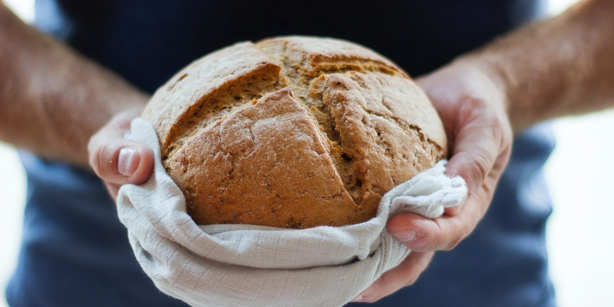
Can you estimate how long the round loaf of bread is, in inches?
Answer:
8 in
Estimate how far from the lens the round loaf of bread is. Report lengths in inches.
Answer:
16 in
